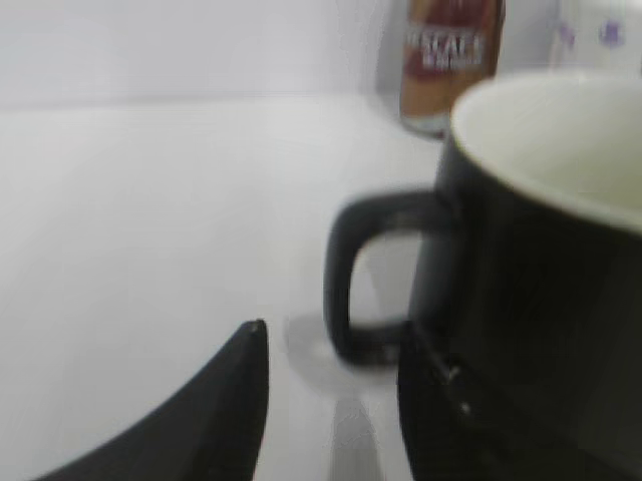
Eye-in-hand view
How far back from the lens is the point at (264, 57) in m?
The scene depth at the point at (264, 57) is 0.355 m.
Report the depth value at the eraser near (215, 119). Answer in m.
The camera can't see the eraser from here.
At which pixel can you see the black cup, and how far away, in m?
(541, 261), 0.102 m
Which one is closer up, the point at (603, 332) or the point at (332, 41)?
Looking at the point at (603, 332) and the point at (332, 41), what sits nearer the lens is the point at (603, 332).
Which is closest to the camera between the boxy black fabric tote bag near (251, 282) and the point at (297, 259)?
I'd need a view that shows the boxy black fabric tote bag, and this one doesn't.
